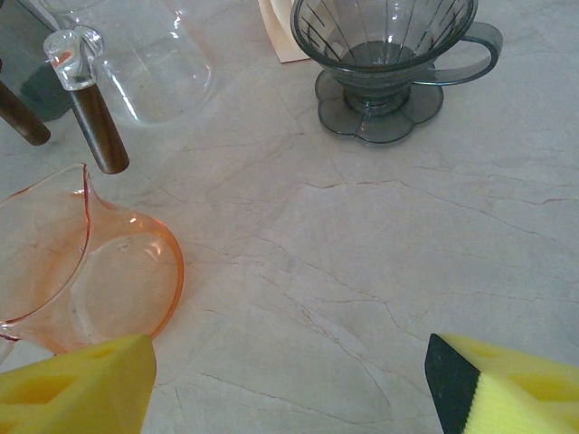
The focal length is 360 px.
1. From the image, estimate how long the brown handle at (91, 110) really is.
6.0 centimeters
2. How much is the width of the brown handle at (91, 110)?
2.1 centimeters
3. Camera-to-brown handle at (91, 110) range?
23.1 centimeters
